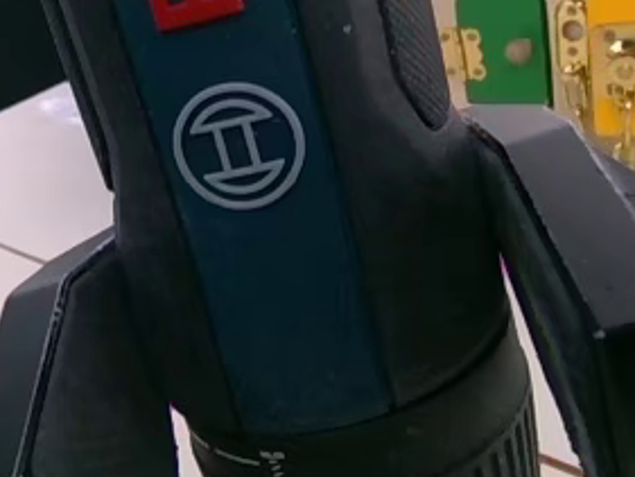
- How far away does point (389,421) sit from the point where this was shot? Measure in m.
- 0.087 metres
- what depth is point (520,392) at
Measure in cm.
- 9.7 centimetres
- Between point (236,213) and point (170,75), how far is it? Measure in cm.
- 1.3 centimetres
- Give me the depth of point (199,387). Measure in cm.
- 8.8 centimetres
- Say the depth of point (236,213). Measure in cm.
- 7.8 centimetres
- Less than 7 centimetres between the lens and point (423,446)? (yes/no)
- no
